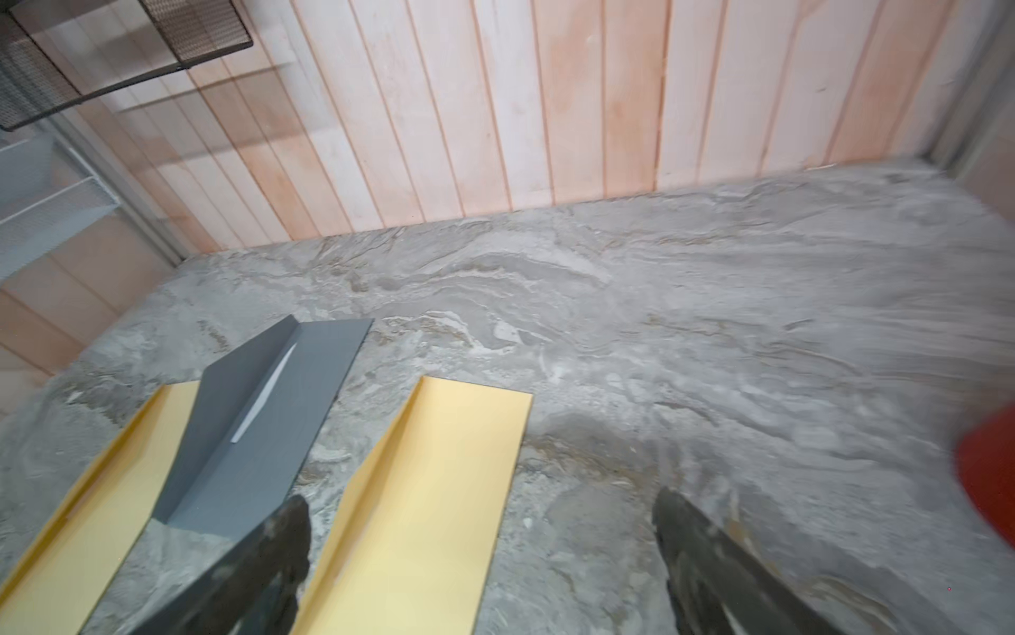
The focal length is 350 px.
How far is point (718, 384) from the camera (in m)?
0.273
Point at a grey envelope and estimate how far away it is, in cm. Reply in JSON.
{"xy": [263, 418], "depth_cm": 37.0}
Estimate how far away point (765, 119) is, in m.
0.403
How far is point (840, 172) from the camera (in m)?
0.407
